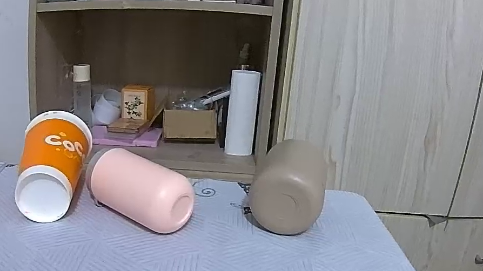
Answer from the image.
(1) Planning a pinch grasp on the pink cup located at (142,190): how wide is it?
Solution: 58 millimetres
(2) what is distance of the wardrobe to the camera
Solution: 664 millimetres
(3) What's the distance from my viewpoint to the pink cup located at (142,190)?
Solution: 367 millimetres
